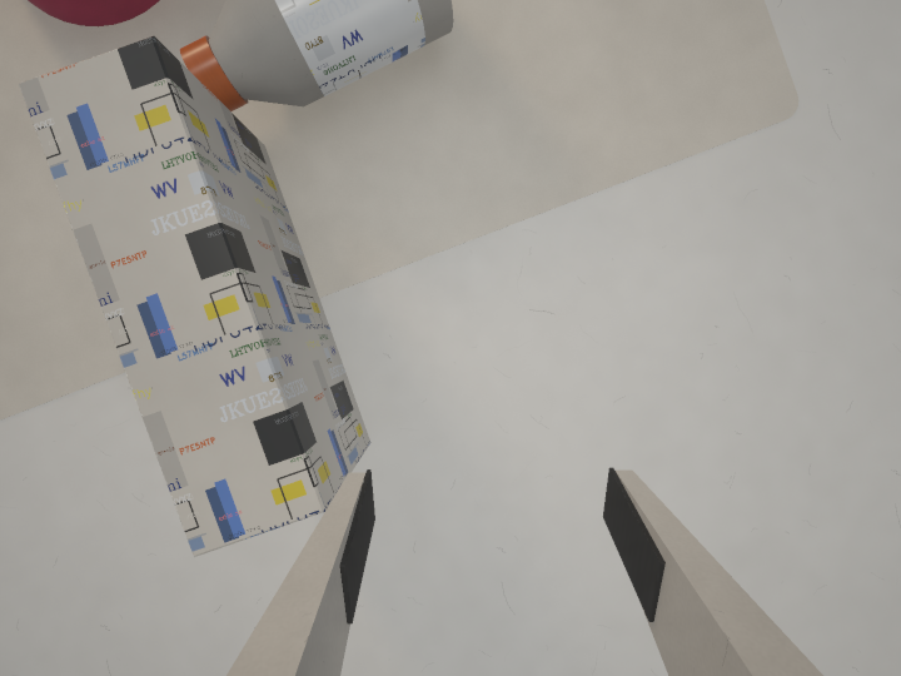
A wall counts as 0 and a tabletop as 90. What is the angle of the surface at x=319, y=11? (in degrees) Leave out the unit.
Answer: 63
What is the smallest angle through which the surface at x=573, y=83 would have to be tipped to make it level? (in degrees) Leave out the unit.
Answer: 0
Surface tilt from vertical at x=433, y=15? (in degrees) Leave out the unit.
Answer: 17
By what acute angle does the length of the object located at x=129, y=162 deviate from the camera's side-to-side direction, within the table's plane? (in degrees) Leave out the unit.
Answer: 71
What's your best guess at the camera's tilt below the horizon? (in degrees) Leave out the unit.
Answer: 88
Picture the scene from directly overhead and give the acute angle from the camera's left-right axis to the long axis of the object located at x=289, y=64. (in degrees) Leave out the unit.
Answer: 27
